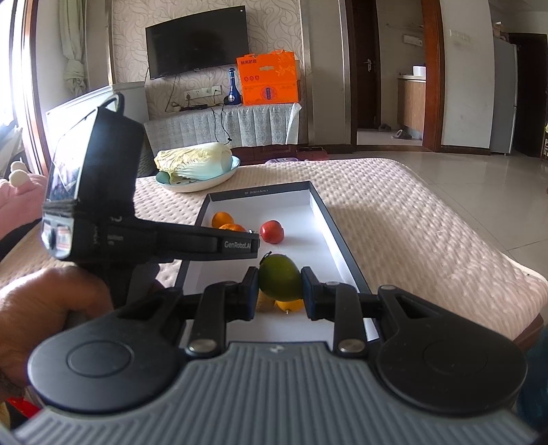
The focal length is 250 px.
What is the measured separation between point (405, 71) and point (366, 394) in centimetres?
390.7

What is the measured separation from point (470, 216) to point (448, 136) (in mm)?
1379

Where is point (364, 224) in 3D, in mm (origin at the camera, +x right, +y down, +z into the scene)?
(131, 22, 371)

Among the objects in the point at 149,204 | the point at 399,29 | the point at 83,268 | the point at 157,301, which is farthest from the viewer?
the point at 399,29

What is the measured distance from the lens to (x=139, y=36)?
1698mm

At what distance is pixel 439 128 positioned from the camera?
215.3cm

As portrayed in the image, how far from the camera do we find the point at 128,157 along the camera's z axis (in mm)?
113

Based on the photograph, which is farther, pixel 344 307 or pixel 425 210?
pixel 425 210

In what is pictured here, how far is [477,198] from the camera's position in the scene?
1.442 meters

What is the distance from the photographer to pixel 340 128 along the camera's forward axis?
7.121 ft

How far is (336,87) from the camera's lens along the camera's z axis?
1.990 metres

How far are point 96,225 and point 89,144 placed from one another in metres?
0.038

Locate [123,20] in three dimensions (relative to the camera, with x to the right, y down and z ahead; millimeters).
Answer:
(-1490, -1831, 1580)

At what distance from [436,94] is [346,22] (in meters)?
1.150

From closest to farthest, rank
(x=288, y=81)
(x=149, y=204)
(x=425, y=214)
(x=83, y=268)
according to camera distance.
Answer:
(x=83, y=268) < (x=425, y=214) < (x=149, y=204) < (x=288, y=81)

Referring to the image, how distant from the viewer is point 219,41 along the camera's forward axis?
5.720ft

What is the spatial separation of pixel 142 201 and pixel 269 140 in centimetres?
143.5

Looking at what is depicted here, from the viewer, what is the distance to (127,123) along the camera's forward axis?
0.360 ft

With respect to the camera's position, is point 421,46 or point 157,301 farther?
point 421,46

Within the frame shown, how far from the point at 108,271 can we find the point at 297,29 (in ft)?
7.551

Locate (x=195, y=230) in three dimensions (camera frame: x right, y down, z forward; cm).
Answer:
(-4.7, 1.1, 13.8)

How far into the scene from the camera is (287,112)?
1.706 metres

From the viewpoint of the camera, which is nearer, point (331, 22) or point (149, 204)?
point (149, 204)
